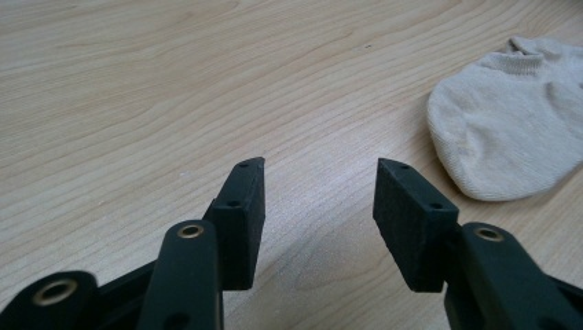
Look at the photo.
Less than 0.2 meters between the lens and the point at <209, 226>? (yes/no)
Yes
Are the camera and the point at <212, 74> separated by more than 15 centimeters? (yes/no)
Yes
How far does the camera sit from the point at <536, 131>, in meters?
Approx. 0.170 meters
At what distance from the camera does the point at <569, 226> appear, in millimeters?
Approx. 135 millimeters
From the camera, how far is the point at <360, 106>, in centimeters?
Approx. 18.0 centimeters
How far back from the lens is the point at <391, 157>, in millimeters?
Approx. 156 millimeters
